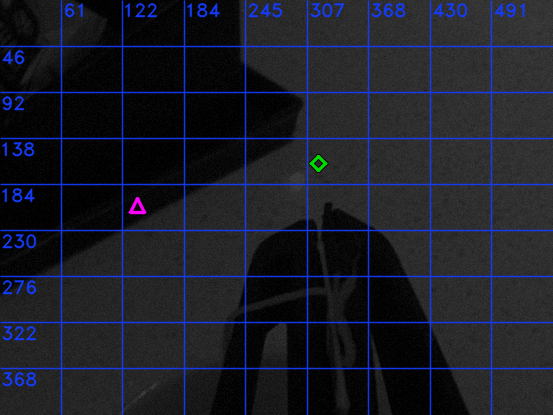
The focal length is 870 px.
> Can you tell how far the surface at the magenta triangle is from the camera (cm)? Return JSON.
{"result_cm": 37.4}
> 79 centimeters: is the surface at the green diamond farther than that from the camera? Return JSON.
{"result": false}
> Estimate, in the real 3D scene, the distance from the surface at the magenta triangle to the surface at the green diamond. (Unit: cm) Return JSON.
{"result_cm": 9.0}
